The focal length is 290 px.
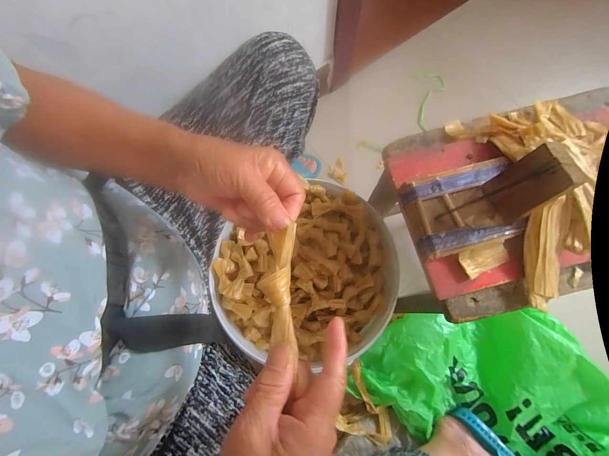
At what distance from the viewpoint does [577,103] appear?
1.240 ft

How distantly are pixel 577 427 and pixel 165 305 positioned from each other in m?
0.845

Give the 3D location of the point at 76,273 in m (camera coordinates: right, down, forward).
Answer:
(-0.169, 0.033, 0.212)

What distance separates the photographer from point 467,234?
0.947 feet

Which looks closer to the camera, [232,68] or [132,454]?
[132,454]

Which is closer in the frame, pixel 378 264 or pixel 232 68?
pixel 232 68

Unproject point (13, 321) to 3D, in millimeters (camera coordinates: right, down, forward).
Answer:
(-182, 58, 179)

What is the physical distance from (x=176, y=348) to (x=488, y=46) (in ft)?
4.100

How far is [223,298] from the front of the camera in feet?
1.396

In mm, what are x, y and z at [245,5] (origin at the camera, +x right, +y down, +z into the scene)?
(-112, -419, 538)

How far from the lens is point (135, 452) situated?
285 mm

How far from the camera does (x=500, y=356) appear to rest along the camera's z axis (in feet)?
1.990

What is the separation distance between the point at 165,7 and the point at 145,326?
0.492 metres

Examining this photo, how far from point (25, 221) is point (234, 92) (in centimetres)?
24.7

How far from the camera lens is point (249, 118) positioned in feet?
1.169

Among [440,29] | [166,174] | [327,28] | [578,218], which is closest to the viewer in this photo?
[166,174]

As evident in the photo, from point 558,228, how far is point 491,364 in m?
0.468

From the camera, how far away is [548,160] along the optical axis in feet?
0.790

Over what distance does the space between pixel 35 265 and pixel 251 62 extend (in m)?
0.294

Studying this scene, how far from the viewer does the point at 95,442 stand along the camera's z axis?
214 mm

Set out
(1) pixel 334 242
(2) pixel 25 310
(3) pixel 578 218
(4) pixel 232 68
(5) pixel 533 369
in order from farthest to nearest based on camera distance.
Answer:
(5) pixel 533 369 → (1) pixel 334 242 → (4) pixel 232 68 → (3) pixel 578 218 → (2) pixel 25 310

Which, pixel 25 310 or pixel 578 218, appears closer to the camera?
pixel 25 310

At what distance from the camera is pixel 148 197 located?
36.5cm
